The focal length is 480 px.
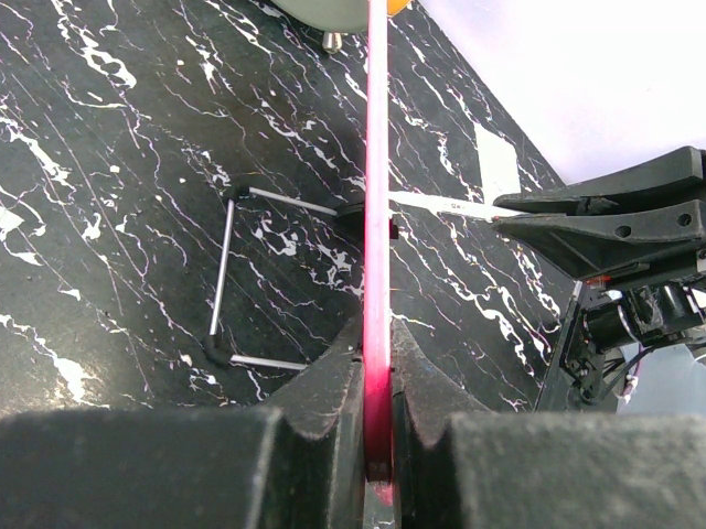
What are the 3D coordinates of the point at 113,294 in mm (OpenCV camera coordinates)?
(-160, 20, 329)

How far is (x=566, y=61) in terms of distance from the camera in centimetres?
72.0

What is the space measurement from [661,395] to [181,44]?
0.789 m

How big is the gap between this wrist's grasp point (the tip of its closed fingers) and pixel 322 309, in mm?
272

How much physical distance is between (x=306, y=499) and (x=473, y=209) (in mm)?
296

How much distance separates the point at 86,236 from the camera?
335mm

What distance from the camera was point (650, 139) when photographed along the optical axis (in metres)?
0.716

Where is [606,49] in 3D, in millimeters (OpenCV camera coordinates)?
(376, -320, 682)

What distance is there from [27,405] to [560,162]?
804 mm

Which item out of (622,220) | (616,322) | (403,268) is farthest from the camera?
(616,322)

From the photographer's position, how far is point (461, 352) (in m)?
0.493

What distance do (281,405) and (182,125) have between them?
0.386 meters

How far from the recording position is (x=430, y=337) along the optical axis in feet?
1.566

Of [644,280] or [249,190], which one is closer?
[644,280]

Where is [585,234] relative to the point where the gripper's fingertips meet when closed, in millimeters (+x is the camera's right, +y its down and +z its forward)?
(140, -38, 144)

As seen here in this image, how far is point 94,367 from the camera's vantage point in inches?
12.04

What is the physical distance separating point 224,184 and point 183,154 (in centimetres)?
3.9

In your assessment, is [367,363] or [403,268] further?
[403,268]

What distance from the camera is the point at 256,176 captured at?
17.10 inches

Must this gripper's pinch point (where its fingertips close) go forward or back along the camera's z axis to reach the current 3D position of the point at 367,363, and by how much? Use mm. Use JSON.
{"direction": "back", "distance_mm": 44}

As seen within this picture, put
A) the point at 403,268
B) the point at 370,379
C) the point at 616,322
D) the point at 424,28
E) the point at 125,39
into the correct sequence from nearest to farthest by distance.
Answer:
the point at 370,379
the point at 125,39
the point at 403,268
the point at 616,322
the point at 424,28

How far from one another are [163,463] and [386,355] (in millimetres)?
78

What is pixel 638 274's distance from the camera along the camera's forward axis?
0.308 metres

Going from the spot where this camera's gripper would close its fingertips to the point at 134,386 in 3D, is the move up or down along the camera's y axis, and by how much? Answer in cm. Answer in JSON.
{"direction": "down", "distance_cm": 5.9}

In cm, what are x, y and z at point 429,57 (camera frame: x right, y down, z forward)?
(11.4, -30.6, 70.0)

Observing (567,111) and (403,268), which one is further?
(567,111)

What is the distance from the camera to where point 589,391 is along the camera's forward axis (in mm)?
588
